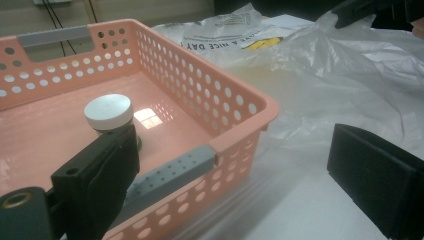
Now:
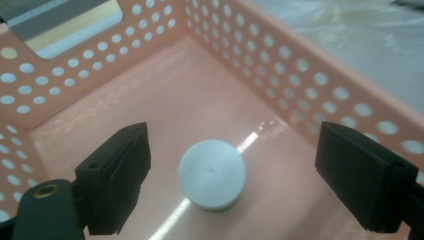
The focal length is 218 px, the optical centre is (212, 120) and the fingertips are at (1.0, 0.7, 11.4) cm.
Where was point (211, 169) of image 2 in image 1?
[108, 104]
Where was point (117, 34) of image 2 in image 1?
[87, 58]
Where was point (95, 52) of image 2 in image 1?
[69, 66]
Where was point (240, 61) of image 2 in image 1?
[169, 82]
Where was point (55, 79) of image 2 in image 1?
[34, 77]
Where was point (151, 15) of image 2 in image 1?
[114, 51]
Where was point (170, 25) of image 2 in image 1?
[128, 62]
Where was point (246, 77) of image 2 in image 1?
[173, 93]
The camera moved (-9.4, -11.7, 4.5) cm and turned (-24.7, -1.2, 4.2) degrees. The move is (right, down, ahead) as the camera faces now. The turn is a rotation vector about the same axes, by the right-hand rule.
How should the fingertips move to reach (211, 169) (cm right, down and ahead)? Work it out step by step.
Same point in image 1: (108, 104)
Lens distortion: small
Corrected for the turn = (108, 104) rotated by (24.7, 1.2, -4.2) degrees = (96, 10)
Parallax in y = 10 - 169 = -159 px
Pixels from centre = 10 - 120 = -110 px
Depth = (focal length · move down - pixels from centre · move ahead) / parallax = (218 · (-11.7) - (-110) · 4.5) / (-159) = (-2550.6 - (-495)) / (-159) = -2055.6 / (-159) = 12.9 cm
Right of the camera = (x - centre x) · depth / focal length = (211 - 212) · 12.9 / 218 = -0.1 cm
Down from the camera = (y - centre y) · depth / focal length = (169 - 120) · 12.9 / 218 = 2.9 cm
Offset = (right, down, depth) - fingertips = (-0.1, 2.9, 12.9) - (1.0, 0.7, 11.4) = (-1.1, 2.2, 1.5) cm
Between the fingers? no
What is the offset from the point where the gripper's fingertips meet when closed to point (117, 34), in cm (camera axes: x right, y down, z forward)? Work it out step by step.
Same point in image 1: (87, 58)
Lens distortion: small
Corrected for the turn = (87, 58) rotated by (24.7, 1.2, -4.2) degrees = (54, -52)
Parallax in y = -52 - 34 = -86 px
Pixels from centre = -52 - 120 = -172 px
Depth = (focal length · move down - pixels from centre · move ahead) / parallax = (218 · (-11.7) - (-172) · 4.5) / (-86) = (-2550.6 - (-774)) / (-86) = -1776.6 / (-86) = 20.7 cm
Right of the camera = (x - centre x) · depth / focal length = (117 - 212) · 20.7 / 218 = -9.0 cm
Down from the camera = (y - centre y) · depth / focal length = (34 - 120) · 20.7 / 218 = -8.2 cm
Offset = (right, down, depth) - fingertips = (-9.0, -8.2, 20.7) - (1.0, 0.7, 11.4) = (-10.0, -8.9, 9.3) cm
Between the fingers? no
